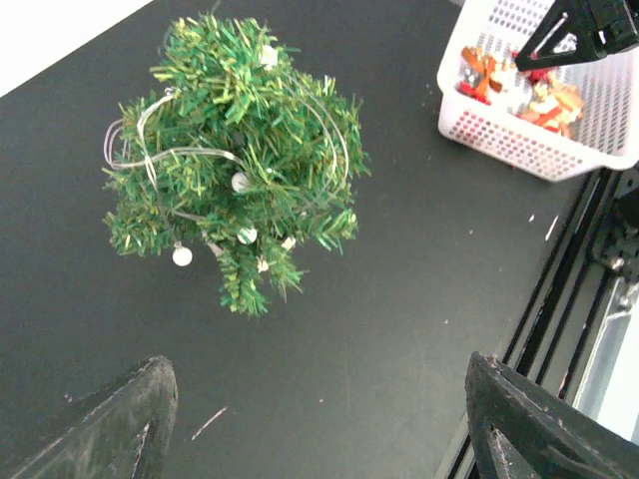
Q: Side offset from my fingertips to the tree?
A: That's 0.055 metres left.
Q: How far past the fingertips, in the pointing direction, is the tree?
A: About 0.179 metres, forward only.
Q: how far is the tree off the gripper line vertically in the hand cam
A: I'd say 0.008 metres up.
